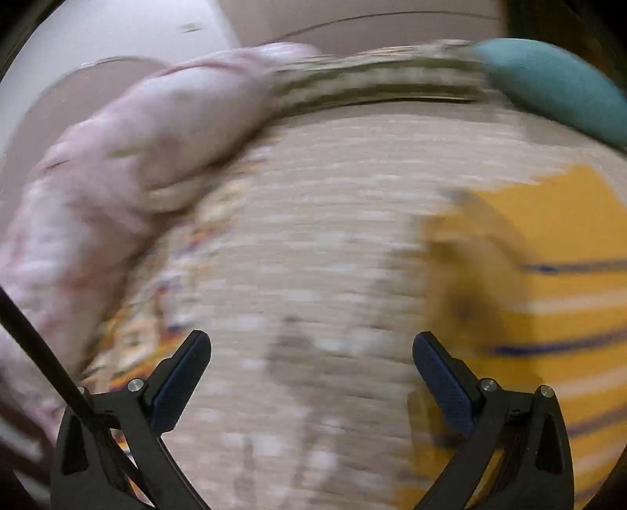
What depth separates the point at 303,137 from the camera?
0.363 meters

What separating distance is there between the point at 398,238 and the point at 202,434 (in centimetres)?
22.9

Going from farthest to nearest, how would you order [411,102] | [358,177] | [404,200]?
[411,102], [358,177], [404,200]

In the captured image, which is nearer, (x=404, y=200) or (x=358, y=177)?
(x=404, y=200)

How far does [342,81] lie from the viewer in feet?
1.067

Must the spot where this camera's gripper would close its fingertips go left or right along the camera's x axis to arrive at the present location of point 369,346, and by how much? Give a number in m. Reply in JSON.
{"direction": "right", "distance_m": 0.038}

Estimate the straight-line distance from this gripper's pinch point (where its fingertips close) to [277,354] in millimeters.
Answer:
55

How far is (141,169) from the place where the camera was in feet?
0.842

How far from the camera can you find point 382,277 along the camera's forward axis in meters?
0.176

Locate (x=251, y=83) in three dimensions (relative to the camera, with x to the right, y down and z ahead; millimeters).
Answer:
(-116, -350, 363)

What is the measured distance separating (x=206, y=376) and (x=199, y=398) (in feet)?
0.071

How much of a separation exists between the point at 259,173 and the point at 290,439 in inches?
13.25

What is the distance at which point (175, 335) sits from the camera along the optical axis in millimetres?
214

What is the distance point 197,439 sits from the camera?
0.140 meters

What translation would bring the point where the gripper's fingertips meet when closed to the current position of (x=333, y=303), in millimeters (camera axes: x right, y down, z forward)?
(16, -5, 47)

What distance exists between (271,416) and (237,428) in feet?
0.100

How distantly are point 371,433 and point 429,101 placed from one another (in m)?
0.467

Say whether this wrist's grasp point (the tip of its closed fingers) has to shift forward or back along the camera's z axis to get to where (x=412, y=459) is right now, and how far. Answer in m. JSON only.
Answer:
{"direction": "back", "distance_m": 0.035}

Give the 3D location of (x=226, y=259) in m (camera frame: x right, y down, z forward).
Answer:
(-0.091, -0.005, 0.247)

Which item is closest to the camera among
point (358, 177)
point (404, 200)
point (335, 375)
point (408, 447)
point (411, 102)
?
point (408, 447)

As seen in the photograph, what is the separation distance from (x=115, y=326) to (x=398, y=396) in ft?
1.229

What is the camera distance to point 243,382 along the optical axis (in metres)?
0.162

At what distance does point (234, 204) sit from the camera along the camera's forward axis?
31.4cm

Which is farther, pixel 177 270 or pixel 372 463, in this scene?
pixel 177 270

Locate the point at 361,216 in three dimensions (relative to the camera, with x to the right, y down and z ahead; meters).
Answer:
(0.046, -0.043, 0.217)

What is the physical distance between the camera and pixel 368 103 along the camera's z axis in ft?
1.214

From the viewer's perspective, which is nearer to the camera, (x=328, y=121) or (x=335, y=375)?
(x=335, y=375)
